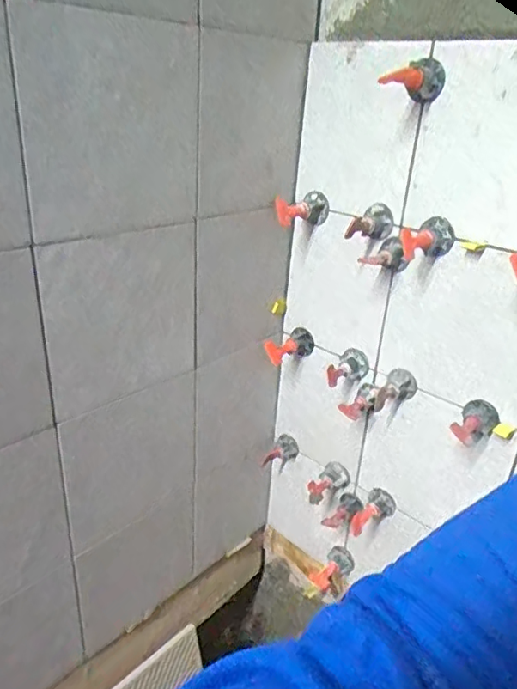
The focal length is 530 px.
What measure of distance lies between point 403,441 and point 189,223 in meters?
0.306

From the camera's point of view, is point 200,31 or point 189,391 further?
point 189,391

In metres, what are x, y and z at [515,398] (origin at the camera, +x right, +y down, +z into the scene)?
(0.223, 0.047, 0.462)

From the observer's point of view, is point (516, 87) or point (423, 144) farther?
point (423, 144)

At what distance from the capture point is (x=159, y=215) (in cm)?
44.4

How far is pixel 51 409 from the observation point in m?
0.427

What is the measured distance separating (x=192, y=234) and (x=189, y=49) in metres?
0.144

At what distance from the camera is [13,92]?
32.1cm

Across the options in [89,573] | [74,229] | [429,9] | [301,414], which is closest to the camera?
[74,229]

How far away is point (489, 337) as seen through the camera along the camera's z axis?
0.466 meters

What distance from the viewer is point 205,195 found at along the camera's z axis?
1.542 feet

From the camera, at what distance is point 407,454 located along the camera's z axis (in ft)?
1.806

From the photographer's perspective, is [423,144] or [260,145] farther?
[260,145]

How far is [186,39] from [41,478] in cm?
36.3

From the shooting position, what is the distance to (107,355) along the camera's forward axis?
1.478 feet

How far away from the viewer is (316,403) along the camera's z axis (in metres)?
0.637

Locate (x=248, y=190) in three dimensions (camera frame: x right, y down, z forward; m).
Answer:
(-0.009, -0.148, 0.512)

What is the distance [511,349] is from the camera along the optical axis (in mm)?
454

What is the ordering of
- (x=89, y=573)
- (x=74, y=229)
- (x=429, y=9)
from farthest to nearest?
1. (x=89, y=573)
2. (x=429, y=9)
3. (x=74, y=229)

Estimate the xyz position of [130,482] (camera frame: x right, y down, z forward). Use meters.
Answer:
(-0.127, 0.137, 0.529)

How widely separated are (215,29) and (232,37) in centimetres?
2.3

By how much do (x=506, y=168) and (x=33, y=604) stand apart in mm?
553

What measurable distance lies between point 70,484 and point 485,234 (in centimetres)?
41.3
